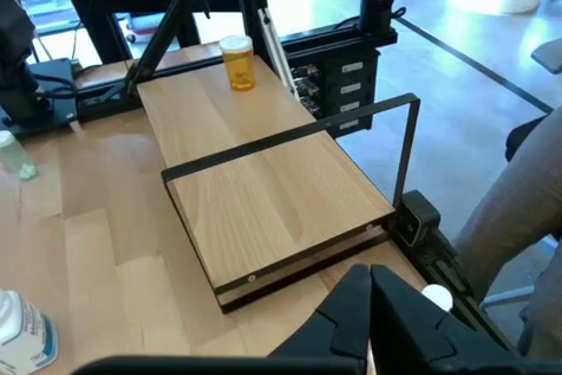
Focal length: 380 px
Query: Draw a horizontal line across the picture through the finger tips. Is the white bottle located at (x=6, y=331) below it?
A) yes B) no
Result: A
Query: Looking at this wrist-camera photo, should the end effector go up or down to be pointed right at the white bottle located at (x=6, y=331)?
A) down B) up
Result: A
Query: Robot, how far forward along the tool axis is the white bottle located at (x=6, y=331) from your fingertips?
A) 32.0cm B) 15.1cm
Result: B
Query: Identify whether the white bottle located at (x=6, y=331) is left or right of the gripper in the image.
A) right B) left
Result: B
